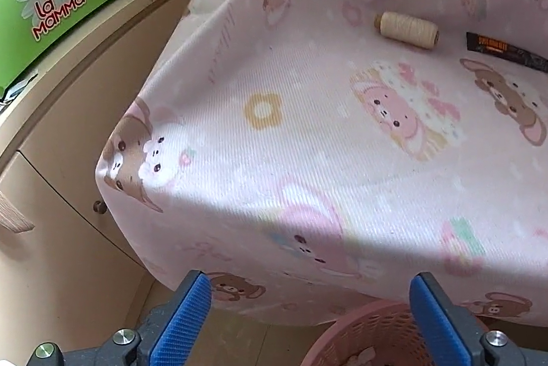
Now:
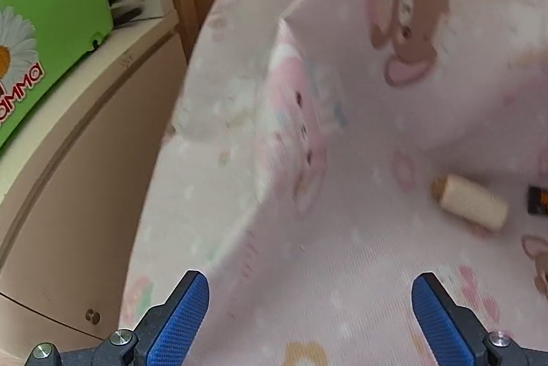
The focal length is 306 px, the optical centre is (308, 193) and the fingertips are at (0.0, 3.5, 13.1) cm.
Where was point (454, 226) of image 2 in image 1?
[395, 45]
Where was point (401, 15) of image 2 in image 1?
out of view
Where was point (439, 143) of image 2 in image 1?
out of view
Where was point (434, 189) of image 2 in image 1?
[376, 22]
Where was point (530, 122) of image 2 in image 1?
out of view
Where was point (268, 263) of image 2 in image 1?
[242, 46]
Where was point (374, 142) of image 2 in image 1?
out of view
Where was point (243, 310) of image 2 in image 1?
[220, 78]
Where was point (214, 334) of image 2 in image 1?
[194, 94]
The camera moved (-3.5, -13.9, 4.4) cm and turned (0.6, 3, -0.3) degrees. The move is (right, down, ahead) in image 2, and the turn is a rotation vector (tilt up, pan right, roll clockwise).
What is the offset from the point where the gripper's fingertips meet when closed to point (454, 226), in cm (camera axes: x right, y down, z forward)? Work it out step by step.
Same point in image 1: (395, 45)
Lens distortion: too large to triangulate
Depth by eye ~ 18.1 cm
Right of the camera ~ 9.5 cm
Down from the camera ~ 2.2 cm
Offset = (right, down, depth) - fingertips = (9.5, 2.2, 18.1) - (0.0, 3.5, 13.1) = (9.5, -1.3, 5.0) cm
Between the fingers? no
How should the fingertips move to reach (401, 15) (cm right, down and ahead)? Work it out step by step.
Same point in image 1: out of view, so can't triangulate
Depth by eye ~ 15.0 cm
Right of the camera ~ 5.4 cm
Down from the camera ~ -10.3 cm
Offset = (right, down, depth) - fingertips = (5.4, -10.3, 15.0) - (0.0, 3.5, 13.1) = (5.4, -13.8, 1.9) cm
Between the fingers? no
